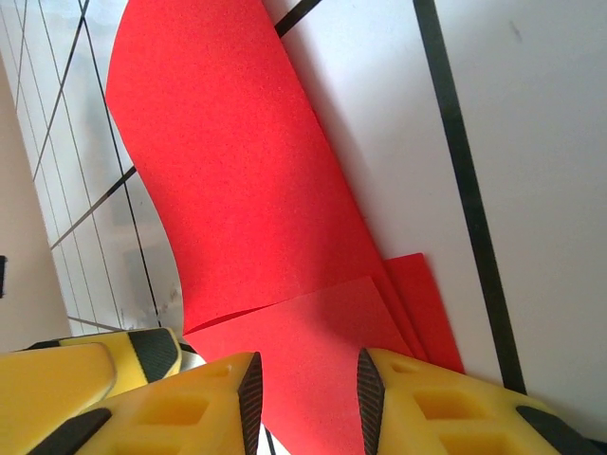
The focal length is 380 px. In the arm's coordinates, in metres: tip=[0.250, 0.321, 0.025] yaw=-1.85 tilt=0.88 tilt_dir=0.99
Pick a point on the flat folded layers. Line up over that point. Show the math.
Flat folded layers: pixel (237, 190)
Where the gripper would land: (335, 356)
Error right in the image ≈ -0.038 m
Error up in the image ≈ 0.041 m
Image right, in the arm's axes = (cos(yaw), sin(yaw)) = (cos(-1.85), sin(-1.85)) = (-0.276, -0.961)
Image up, in the arm's axes = (-sin(yaw), cos(yaw)) = (0.961, -0.276)
Move = error right * image right + error up * image up = -0.038 * (-0.276, -0.961) + 0.041 * (0.961, -0.276) = (0.050, 0.025) m
Target = tip + move = (0.250, 0.321) + (0.050, 0.025) = (0.300, 0.346) m
Distance to move = sqrt(0.050^2 + 0.025^2) = 0.056 m
Lined up to begin with (within 0.02 m)? 0.056 >= 0.02, so no
